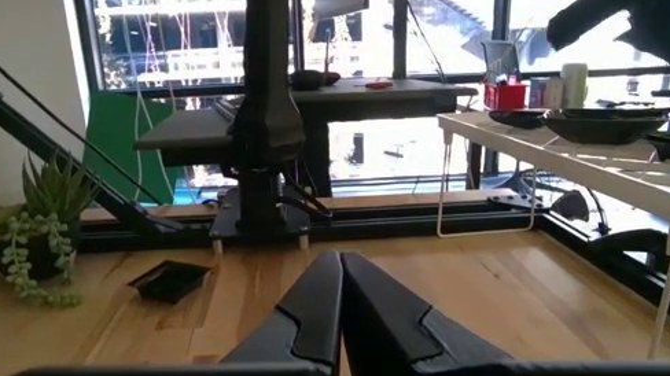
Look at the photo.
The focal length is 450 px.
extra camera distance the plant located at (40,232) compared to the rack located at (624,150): 8 cm
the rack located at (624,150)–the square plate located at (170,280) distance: 43 cm
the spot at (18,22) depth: 243 cm
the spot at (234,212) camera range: 60 cm
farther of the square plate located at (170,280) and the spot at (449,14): the spot at (449,14)
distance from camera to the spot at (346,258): 10 cm
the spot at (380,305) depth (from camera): 8 cm
